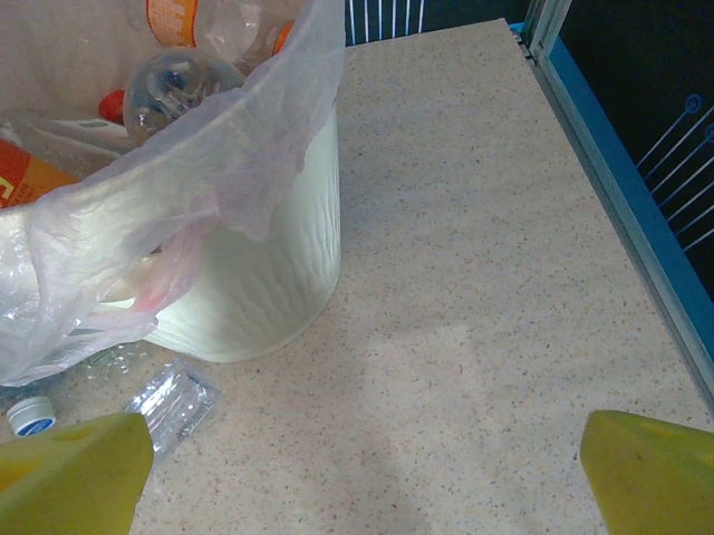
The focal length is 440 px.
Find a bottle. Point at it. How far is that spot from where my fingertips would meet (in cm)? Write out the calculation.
Where the fingertips would meet: at (365, 434), depth ≈ 9.3 cm
Bottle: at (172, 83), depth ≈ 19.4 cm
Ahead = object depth - fingertip depth = 19.4 - 9.3 = 10.1 cm
Right of the fingertips ≈ -8.5 cm
Down from the fingertips ≈ -11.9 cm
Distance = √(ahead² + right² + down²) = √(10.1² + (-8.5)² + (-11.9)²) = 17.8 cm
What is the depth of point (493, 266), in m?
0.45
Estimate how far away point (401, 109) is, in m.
0.54
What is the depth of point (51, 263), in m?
0.15
